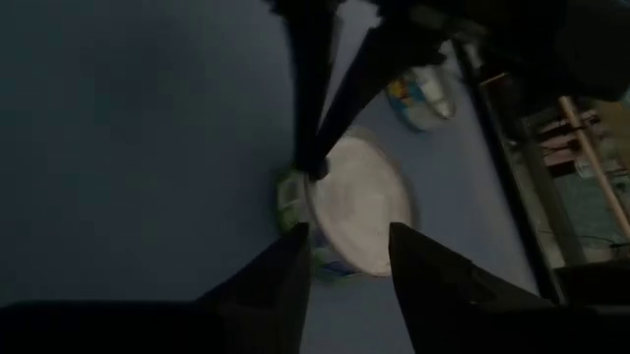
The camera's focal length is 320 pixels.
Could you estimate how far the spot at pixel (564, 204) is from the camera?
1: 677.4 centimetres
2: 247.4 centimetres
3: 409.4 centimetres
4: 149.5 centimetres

2

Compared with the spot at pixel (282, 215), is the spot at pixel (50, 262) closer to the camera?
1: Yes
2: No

1

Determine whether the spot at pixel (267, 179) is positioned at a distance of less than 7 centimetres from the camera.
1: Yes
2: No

2

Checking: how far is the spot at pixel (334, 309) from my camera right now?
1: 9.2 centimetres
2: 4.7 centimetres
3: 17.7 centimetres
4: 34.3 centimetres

3

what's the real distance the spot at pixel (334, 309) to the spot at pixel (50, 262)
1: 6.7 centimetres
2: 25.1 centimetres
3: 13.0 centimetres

3

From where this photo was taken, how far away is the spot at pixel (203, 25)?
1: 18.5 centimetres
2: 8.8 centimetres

1

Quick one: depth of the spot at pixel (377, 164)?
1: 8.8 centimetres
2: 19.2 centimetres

2

